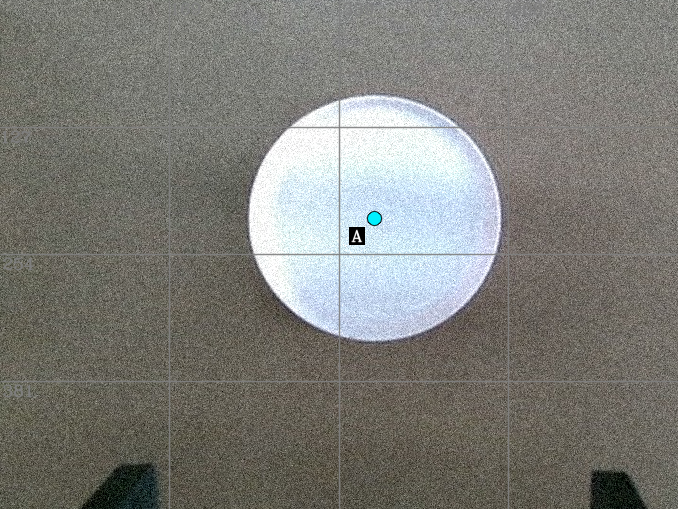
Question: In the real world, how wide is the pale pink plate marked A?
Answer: 18.7 cm.

